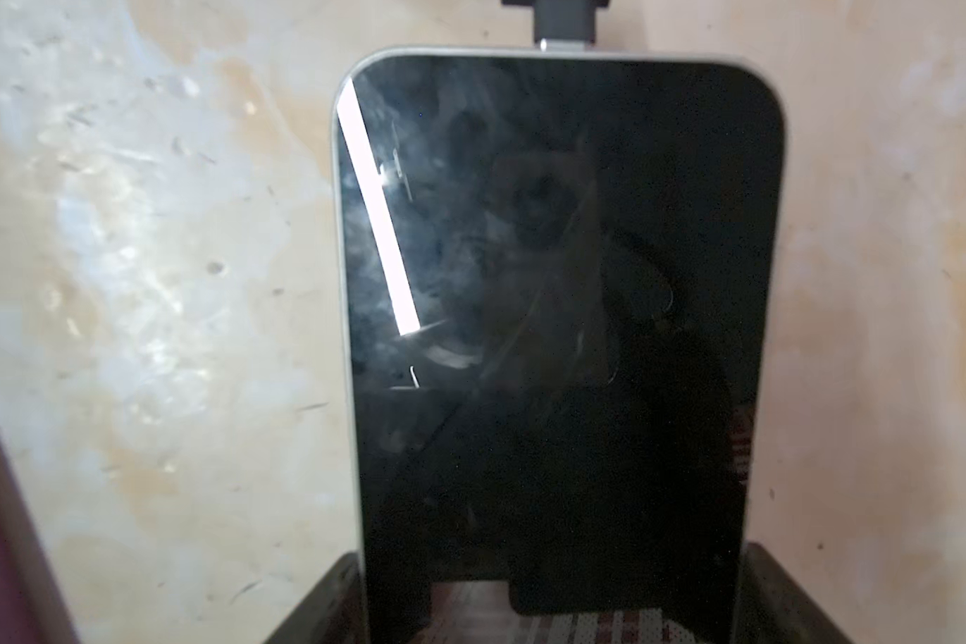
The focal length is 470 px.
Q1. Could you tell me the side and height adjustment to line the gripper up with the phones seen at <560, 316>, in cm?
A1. right by 0.2 centimeters; up by 5.5 centimeters

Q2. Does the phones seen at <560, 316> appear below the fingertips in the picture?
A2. no

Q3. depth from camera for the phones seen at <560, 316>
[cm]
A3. 7.5 centimeters

